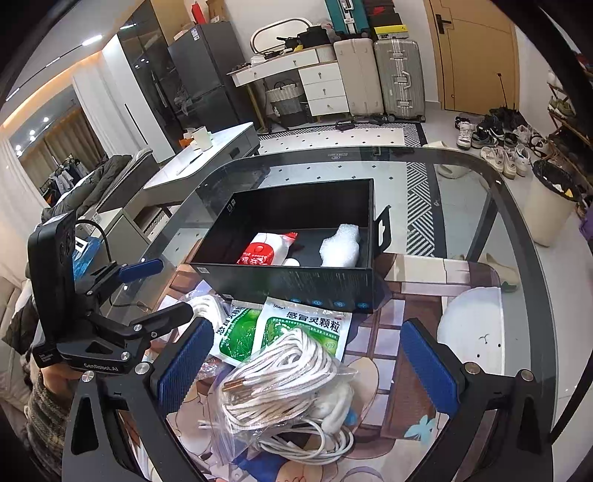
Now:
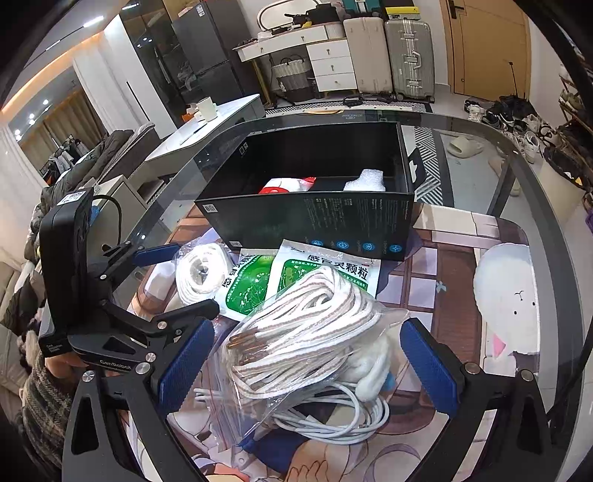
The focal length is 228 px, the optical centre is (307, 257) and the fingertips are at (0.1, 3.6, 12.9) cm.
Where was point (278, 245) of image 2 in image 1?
[263, 301]
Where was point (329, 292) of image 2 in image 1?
[299, 351]
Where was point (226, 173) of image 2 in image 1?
[215, 233]
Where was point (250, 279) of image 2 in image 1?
[240, 331]
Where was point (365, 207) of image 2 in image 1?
[330, 278]
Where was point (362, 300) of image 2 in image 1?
[323, 360]
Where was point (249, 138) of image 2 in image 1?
[236, 195]
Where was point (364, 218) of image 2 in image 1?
[331, 286]
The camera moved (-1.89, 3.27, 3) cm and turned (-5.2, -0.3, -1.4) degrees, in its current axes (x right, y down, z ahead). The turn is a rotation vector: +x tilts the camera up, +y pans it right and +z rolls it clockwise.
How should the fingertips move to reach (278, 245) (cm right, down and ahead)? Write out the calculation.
Same point in image 1: (263, 301)
Lens distortion: small
With the camera's turn undone = (263, 301) rotated by (5.2, 0.3, 1.4) degrees = (264, 279)
Parallax in y = 279 - 245 = 34 px
Pixels from centre = 279 - 257 = 22 px
Depth = (focal length * move down - pixels from centre * move ahead) / parallax = (228 * 3.27 - 22 * 3) / 34 = (745.56 - 66) / 34 = 679.56 / 34 = 20.0 cm
Right of the camera = (x - centre x) * depth / focal length = (278 - 307) * 20.0 / 228 = -2.5 cm
Down from the camera = (y - centre y) * depth / focal length = (245 - 257) * 20.0 / 228 = -1.1 cm
From the fingertips = (right, down, depth) - fingertips = (-2.5, -1.1, 20.0) - (0.1, 3.6, 12.9) = (-2.6, -4.7, 7.1) cm
If I closed now, would that point be between the fingertips? no
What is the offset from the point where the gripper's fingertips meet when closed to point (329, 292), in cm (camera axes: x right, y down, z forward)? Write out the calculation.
Same point in image 1: (299, 351)
Lens distortion: too large to triangulate
Depth by eye ≈ 12.7 cm
Right of the camera = (x - centre x) * depth / focal length = (329 - 307) * 12.7 / 228 = 1.2 cm
Down from the camera = (y - centre y) * depth / focal length = (292 - 257) * 12.7 / 228 = 1.9 cm
From the fingertips = (right, down, depth) - fingertips = (1.2, 1.9, 12.7) - (0.1, 3.6, 12.9) = (1.1, -1.7, -0.2) cm
If I closed now, would that point be between the fingertips? maybe
